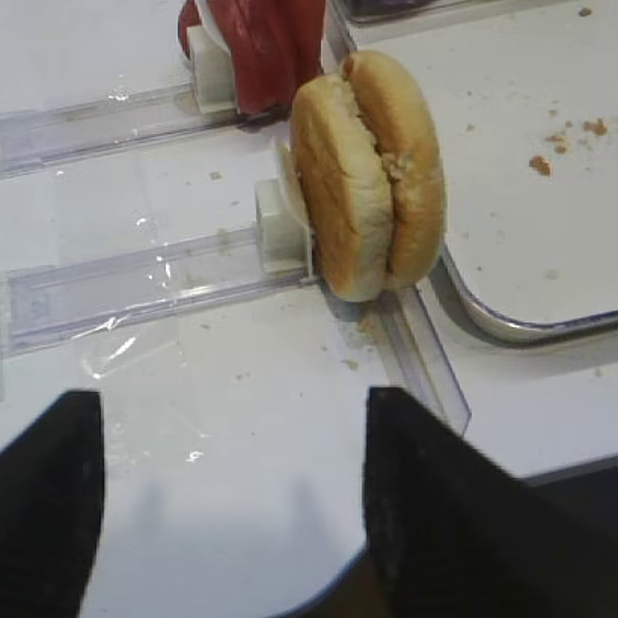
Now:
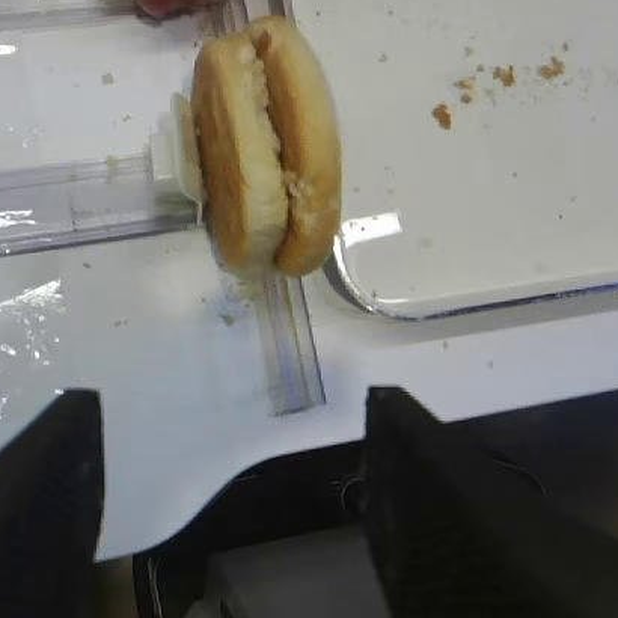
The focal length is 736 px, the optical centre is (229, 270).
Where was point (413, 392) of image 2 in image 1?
[573, 426]
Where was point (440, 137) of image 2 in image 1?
[543, 184]
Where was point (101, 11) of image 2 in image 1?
[206, 127]
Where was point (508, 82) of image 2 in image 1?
[601, 132]
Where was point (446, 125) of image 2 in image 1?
[547, 173]
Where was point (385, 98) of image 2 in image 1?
[478, 158]
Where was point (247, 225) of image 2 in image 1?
[354, 218]
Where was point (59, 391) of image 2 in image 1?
[185, 446]
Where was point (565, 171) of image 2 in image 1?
out of view
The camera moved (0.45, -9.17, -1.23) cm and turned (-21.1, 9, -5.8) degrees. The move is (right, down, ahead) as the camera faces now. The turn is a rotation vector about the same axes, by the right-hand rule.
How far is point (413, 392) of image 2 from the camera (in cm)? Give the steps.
In image 1: (573, 426)
Lens distortion: small
Corrected for the turn = (573, 426) rotated by (21.1, -9, 5.8) degrees = (433, 177)
Shift in y = 177 - 392 = -215 px
Pixels from centre = 177 - 270 = -93 px
Depth = (focal length * move down - pixels from centre * move ahead) / shift = (736 * (-9.17) - (-93) * (-1.23)) / (-215) = (-6749.12 - 114.39) / (-215) = -6863.51 / (-215) = 31.9 cm
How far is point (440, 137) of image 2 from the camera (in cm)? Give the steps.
In image 1: (543, 184)
Lens distortion: small
Corrected for the turn = (543, 184) rotated by (21.1, -9, 5.8) degrees = (461, -73)
Shift in y = -73 - 137 = -210 px
Pixels from centre = -73 - 270 = -343 px
Depth = (focal length * move down - pixels from centre * move ahead) / shift = (736 * (-9.17) - (-343) * (-1.23)) / (-210) = (-6749.12 - 421.89) / (-210) = -7171.01 / (-210) = 34.1 cm
